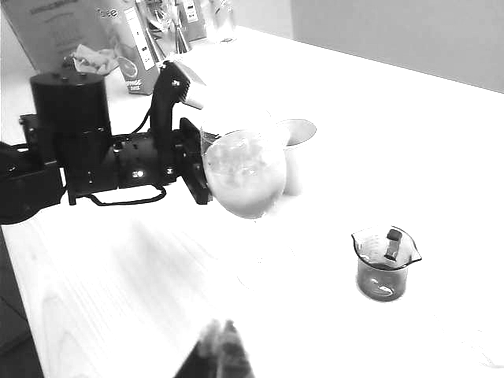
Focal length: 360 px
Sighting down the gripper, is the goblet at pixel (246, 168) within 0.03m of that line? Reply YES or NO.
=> NO
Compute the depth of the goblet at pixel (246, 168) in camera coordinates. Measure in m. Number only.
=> 0.290
